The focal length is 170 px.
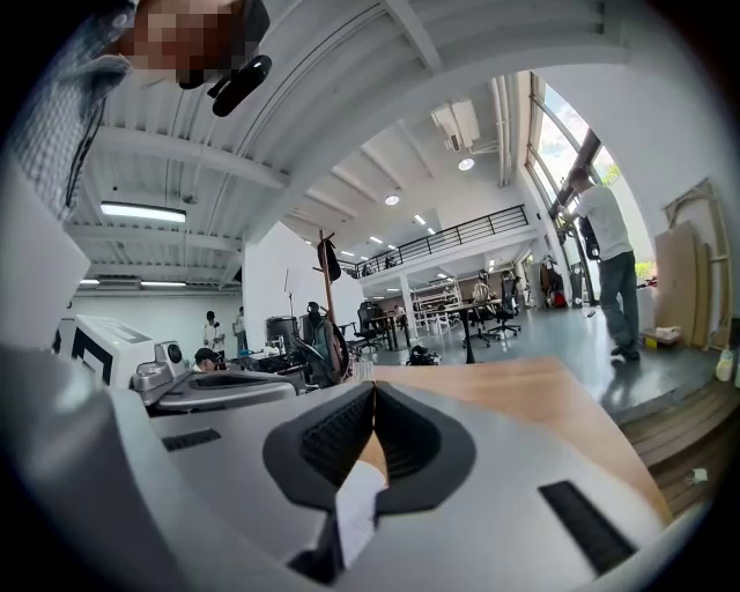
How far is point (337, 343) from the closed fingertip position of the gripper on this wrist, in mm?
917

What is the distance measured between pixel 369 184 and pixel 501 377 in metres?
5.58

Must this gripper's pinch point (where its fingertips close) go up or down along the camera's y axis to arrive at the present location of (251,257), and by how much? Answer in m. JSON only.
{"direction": "up", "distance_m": 0.787}

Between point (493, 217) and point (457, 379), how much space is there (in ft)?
19.08

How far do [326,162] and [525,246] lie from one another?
18.855ft

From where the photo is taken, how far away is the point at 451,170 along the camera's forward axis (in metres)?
4.45

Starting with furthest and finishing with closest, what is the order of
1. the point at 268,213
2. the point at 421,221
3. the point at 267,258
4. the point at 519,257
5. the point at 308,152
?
the point at 421,221 → the point at 519,257 → the point at 267,258 → the point at 268,213 → the point at 308,152

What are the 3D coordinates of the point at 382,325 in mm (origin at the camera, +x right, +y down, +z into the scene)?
(169, 674, 4088)

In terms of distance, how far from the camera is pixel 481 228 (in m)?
4.77

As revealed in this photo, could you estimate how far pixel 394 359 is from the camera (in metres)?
2.90

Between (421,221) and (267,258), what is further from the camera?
(421,221)

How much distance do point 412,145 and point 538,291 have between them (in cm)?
503.6

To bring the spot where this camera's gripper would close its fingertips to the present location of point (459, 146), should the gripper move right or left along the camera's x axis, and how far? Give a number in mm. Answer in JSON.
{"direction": "right", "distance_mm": 2133}

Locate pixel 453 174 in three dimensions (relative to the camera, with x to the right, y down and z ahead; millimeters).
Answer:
(2510, -3927, 4617)

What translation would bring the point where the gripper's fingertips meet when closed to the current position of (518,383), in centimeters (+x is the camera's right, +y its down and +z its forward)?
(48.2, 23.3, 34.0)

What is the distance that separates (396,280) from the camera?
6.30m

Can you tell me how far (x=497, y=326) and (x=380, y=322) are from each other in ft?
8.06

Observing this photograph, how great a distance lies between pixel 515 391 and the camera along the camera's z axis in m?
0.41

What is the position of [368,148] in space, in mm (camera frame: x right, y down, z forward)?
(-166, -3647, 3526)

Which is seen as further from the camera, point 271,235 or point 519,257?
point 519,257

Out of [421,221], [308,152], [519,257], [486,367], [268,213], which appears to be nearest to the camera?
[486,367]

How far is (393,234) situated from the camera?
6.28 m

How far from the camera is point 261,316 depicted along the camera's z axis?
2.80 meters

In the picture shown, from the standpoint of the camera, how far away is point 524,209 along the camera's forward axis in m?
3.89

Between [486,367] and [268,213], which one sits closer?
[486,367]

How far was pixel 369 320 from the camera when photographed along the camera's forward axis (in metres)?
3.82

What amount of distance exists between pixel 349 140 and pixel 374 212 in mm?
4706
